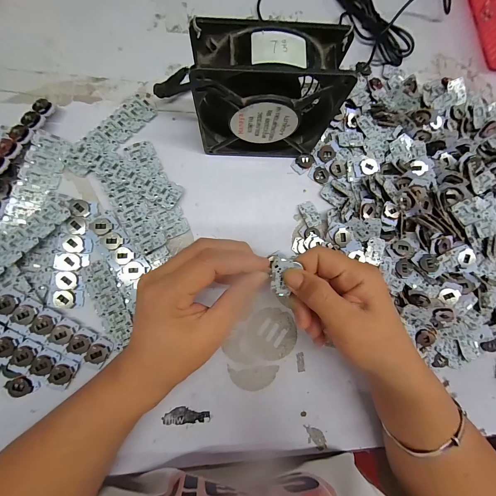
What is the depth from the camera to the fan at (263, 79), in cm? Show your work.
Opposite edges: (189, 80), (357, 80)
True size across the line of sight ≈ 15.5 cm
Size in pixels = 357 − 189 = 168 px
Focal length ≈ 250 px
Depth = focal length × true size ÷ size in pixels = 250 × 15.5 ÷ 168 = 23.1 cm
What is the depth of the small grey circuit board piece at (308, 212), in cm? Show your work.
Opposite edges: (302, 202), (316, 227)
True size across the line of sight ≈ 3.2 cm
Size in pixels = √((316 − 302)² + (227 − 202)²) = 29 px
Depth = focal length × true size ÷ size in pixels = 250 × 3.2 ÷ 29 = 27.6 cm
